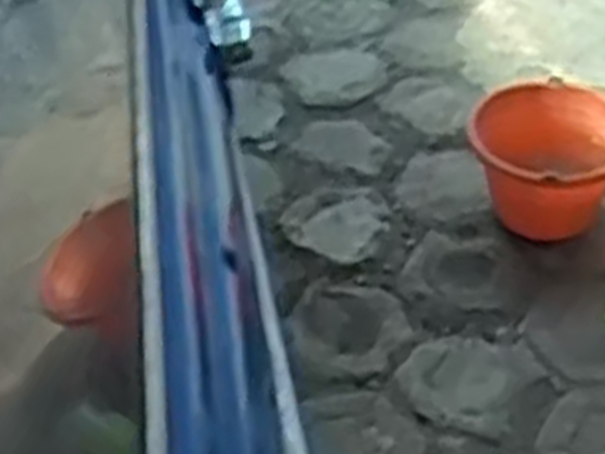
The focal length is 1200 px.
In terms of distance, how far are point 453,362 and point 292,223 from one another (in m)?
0.388

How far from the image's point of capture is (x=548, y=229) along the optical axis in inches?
72.28

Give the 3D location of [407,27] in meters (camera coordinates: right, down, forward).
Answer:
(0.189, -0.359, 2.158)

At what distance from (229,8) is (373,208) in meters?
1.001

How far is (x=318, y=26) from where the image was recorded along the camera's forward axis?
223.1 cm

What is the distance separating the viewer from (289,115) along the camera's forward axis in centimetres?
205.0

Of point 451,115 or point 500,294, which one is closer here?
point 500,294

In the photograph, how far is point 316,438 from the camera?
1.523 metres

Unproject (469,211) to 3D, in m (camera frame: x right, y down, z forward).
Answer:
(0.259, -0.024, 1.865)

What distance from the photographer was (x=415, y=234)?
1.865m

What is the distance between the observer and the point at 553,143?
1.825 m

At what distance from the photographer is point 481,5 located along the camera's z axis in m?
2.229

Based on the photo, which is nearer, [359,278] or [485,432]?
[485,432]

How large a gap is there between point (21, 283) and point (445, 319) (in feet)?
3.239

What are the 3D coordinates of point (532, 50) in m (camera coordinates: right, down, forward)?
(0.421, -0.324, 2.184)

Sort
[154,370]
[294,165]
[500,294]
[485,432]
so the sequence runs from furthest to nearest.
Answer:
[294,165] > [500,294] > [485,432] > [154,370]

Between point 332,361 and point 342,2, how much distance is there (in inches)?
33.33

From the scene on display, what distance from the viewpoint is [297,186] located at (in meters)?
1.977

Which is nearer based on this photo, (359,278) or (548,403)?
(548,403)

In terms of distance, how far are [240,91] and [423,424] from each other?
0.768 m

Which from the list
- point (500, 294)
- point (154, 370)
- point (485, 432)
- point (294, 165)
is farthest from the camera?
point (294, 165)

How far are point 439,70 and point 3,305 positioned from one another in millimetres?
977

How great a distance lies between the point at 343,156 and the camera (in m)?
1.995
